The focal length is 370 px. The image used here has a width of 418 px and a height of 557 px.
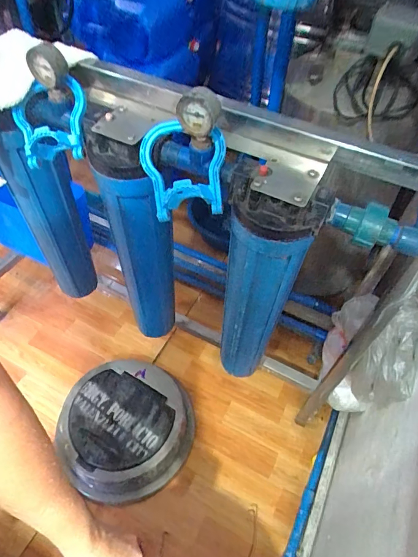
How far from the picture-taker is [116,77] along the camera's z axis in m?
0.567

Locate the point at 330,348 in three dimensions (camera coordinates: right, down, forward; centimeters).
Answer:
(33.0, 19.2, 100.4)

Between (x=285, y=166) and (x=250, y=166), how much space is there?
0.154 ft

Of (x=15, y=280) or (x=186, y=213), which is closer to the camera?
(x=15, y=280)

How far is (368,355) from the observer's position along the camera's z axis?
0.737 metres

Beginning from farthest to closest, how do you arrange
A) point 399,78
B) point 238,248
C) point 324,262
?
point 324,262 > point 399,78 > point 238,248

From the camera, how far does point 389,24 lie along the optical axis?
61.2 cm

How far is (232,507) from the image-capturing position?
0.988 metres

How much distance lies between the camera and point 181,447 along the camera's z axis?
1.015 m

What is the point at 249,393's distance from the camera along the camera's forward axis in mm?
1211

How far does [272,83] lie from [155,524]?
54.16 inches

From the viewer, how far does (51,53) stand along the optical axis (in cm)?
50.5

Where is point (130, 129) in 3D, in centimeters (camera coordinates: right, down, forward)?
(-11.7, -22.2, 54.7)

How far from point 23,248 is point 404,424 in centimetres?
117.1

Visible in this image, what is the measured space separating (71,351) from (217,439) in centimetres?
57.7

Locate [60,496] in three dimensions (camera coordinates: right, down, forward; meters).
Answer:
(-0.147, 0.217, 0.365)

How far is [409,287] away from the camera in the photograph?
0.592 metres

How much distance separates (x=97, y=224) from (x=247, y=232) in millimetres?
1033

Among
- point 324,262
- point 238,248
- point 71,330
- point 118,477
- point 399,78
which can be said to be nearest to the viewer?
point 238,248

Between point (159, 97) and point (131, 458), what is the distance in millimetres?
833

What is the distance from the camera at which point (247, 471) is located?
1.052 metres

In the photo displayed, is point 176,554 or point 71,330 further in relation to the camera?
point 71,330

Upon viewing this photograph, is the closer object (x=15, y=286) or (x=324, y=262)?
(x=324, y=262)
